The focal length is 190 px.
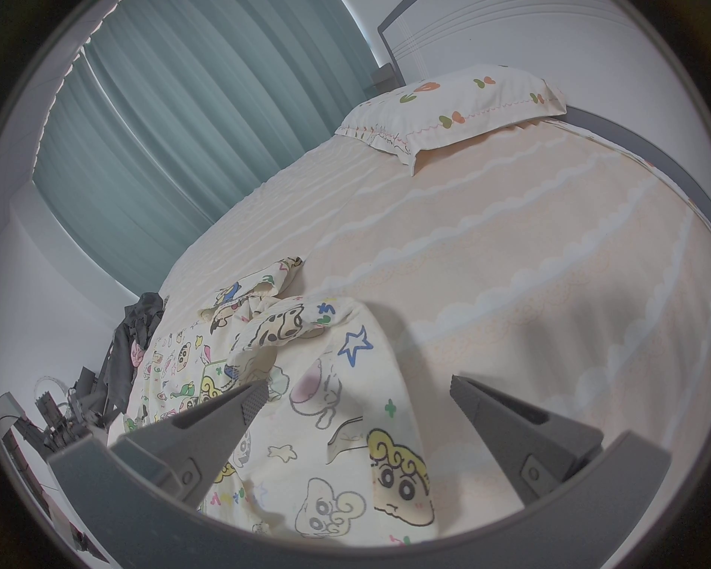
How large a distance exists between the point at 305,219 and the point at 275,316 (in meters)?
0.233

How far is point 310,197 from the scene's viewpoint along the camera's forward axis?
0.380 m

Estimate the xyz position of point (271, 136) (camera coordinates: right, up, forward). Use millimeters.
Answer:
(-559, 988, 1029)

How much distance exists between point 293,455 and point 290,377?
0.198 feet

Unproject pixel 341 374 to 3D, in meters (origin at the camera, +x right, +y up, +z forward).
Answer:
(-0.008, -0.050, 0.101)

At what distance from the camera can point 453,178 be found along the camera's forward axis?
20.6cm

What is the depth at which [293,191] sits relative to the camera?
47.5 centimetres

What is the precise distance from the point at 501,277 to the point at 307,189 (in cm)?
43.7

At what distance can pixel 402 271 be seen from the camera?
0.520 ft

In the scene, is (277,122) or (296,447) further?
(277,122)

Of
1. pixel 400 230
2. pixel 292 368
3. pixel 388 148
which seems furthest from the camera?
pixel 388 148

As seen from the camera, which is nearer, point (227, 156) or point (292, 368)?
point (292, 368)

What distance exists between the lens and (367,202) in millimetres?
250

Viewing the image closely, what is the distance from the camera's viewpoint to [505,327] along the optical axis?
3.85 inches

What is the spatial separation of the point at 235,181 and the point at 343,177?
1300 mm

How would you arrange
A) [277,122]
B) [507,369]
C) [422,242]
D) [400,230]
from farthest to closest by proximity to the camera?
[277,122]
[400,230]
[422,242]
[507,369]

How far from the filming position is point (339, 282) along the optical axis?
0.184 meters

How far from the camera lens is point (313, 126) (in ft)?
3.444

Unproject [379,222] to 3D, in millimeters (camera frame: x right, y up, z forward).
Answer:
(27, 71, 213)

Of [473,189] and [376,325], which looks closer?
[376,325]

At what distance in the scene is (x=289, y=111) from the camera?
94.7 centimetres

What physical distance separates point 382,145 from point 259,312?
1.194 feet

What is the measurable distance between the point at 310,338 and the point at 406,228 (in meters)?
0.138
